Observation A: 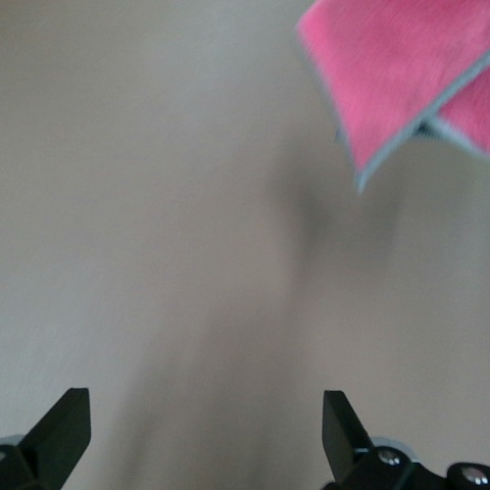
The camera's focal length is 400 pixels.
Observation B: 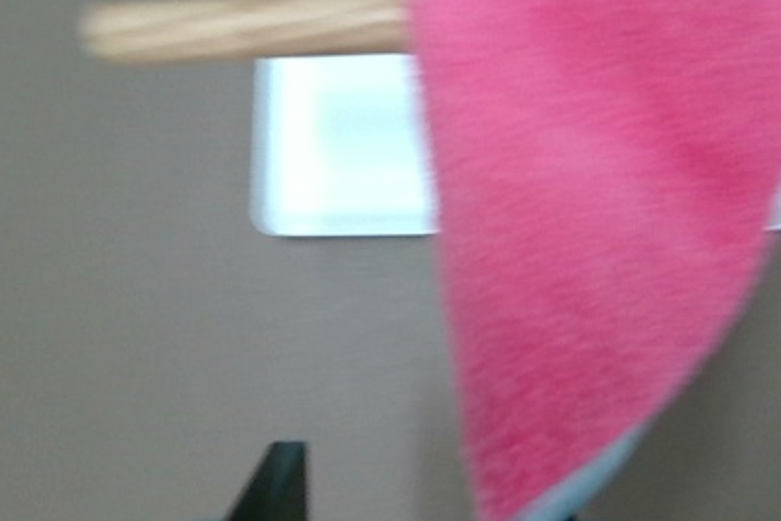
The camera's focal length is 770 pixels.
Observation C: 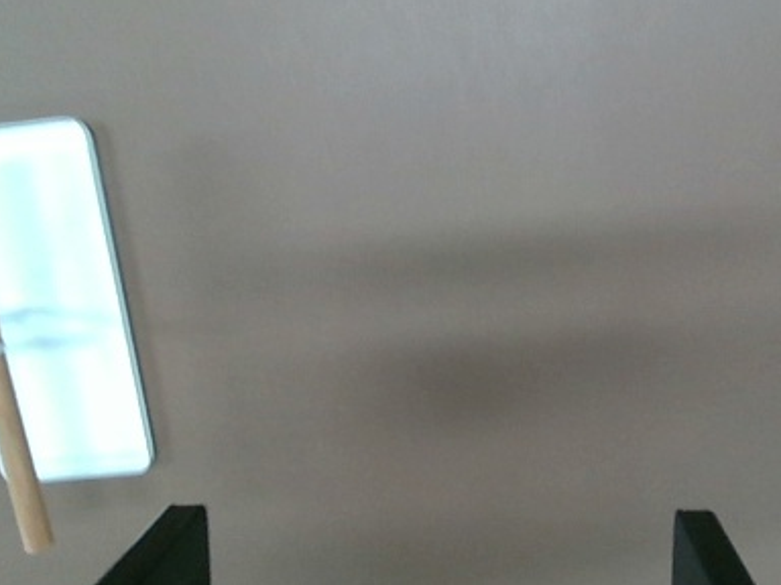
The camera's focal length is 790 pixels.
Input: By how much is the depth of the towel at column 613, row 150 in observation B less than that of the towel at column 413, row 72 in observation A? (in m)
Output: 0.040
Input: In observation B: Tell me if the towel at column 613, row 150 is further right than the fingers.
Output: yes
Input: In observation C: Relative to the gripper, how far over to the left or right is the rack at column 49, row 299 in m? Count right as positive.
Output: -0.282
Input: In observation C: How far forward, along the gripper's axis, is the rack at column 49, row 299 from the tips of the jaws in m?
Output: 0.349
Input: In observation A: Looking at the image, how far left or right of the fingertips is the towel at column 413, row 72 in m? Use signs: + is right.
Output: 0.095
